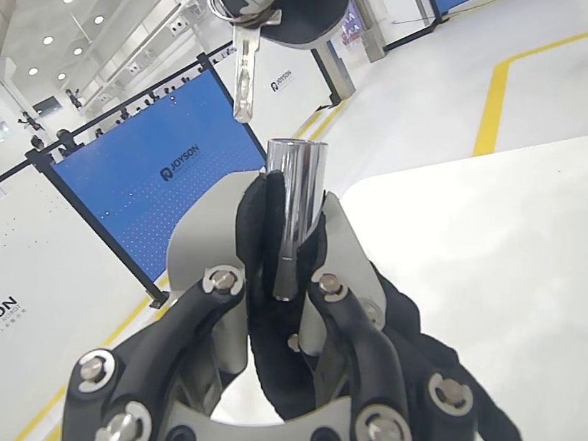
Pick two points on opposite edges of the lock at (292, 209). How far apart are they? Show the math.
Actual size ≈ 5.0 cm
Opposite edges: (285, 302), (298, 139)
Size in the image = √((298 - 285)² + (302 - 139)²) = 164 px
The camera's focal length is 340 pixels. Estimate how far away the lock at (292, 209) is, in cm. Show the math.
Depth = focal length · actual size / size in the image = 340 · 5.0 / 164 = 10.4 cm
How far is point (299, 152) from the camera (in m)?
0.103
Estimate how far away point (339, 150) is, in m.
2.776
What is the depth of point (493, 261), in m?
0.421
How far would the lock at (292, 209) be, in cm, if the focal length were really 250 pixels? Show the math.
Depth = focal length · actual size / size in the image = 250 · 5.0 / 164 = 7.6 cm
